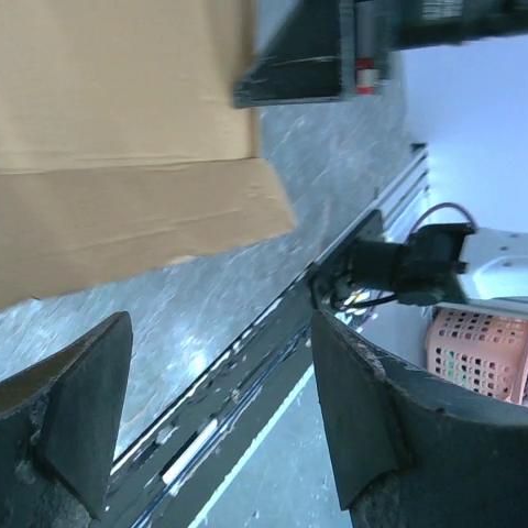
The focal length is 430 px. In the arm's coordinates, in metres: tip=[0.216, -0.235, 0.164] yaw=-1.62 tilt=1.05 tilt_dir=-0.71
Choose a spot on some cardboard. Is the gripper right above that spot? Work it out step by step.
Cardboard: at (57, 145)
Going straight down, the gripper lands at: (24, 274)
Error right in the picture ≈ -0.007 m, after correcting for the viewing angle (in raw pixels, the point is right of the landing spot)
Error up in the picture ≈ 0.068 m
Picture right, in the arm's axes = (cos(yaw), sin(yaw)) = (cos(-1.62), sin(-1.62)) = (-0.049, -0.999)
Picture up, in the arm's axes = (-sin(yaw), cos(yaw)) = (0.999, -0.049)
Move = error right * picture right + error up * picture up = -0.007 * (-0.049, -0.999) + 0.068 * (0.999, -0.049) = (0.068, 0.004) m
Goal = tip + move = (0.216, -0.235) + (0.068, 0.004) = (0.284, -0.231) m
Distance to move = sqrt(0.068^2 + 0.004^2) = 0.068 m
Lined up (within 0.02 m)? 0.068 >= 0.02, so no
